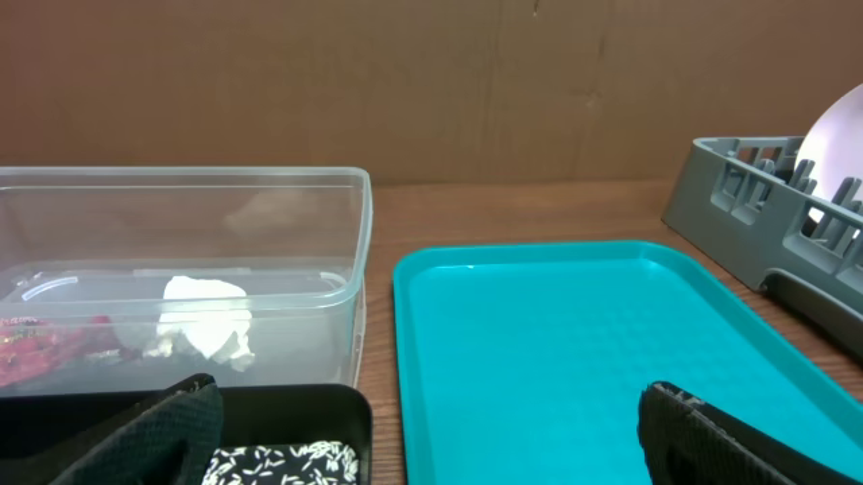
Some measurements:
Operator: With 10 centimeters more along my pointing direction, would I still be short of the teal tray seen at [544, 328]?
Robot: Yes
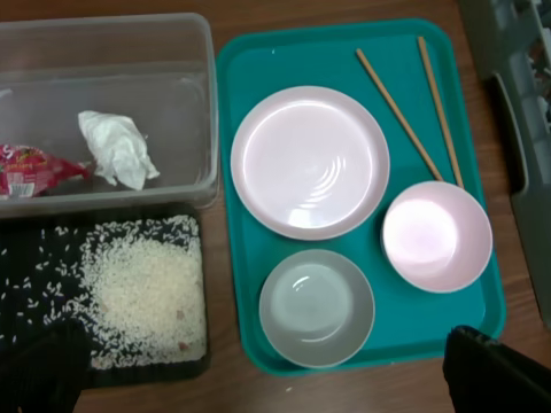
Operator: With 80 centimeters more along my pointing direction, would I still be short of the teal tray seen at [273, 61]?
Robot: No
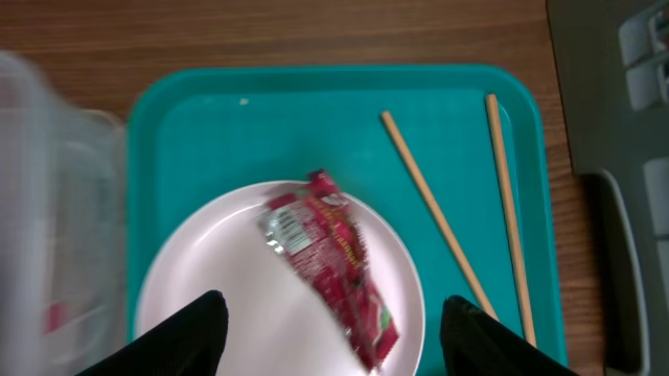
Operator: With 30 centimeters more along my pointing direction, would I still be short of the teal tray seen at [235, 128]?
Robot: No
